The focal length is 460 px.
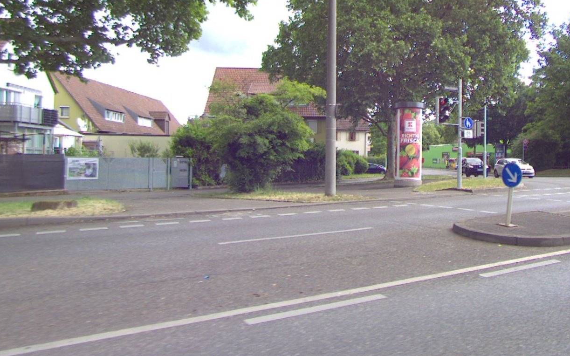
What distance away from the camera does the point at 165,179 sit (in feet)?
101

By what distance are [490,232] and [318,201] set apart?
646 centimetres

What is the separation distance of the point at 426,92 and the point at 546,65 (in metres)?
24.7

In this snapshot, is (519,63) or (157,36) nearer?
(157,36)

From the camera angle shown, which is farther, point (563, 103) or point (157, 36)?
point (563, 103)

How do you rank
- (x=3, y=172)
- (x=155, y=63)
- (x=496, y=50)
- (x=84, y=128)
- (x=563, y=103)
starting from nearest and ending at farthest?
1. (x=155, y=63)
2. (x=3, y=172)
3. (x=496, y=50)
4. (x=563, y=103)
5. (x=84, y=128)

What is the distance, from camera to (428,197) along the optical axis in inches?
541

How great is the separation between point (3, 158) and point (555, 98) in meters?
40.5

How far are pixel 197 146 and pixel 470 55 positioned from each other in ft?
54.3

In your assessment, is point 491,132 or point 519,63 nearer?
point 519,63

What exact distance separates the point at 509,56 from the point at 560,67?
14.2m

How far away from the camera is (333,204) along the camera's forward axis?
12.1m

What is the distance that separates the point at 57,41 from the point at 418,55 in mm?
21108

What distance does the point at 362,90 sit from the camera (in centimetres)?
2522

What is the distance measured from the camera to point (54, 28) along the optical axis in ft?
54.4

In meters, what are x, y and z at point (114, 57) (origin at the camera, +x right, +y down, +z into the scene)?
(-5.44, -3.75, 15.06)

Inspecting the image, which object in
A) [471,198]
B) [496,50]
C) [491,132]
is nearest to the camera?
[471,198]

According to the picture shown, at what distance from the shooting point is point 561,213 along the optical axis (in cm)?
869

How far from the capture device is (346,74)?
2726 centimetres

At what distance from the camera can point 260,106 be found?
66.4ft

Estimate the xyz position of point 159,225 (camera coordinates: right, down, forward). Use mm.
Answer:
(-2375, 863, 9099)

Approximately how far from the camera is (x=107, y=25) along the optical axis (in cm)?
1469

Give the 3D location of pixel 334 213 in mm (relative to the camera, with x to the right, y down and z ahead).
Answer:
(1124, 766, 10324)
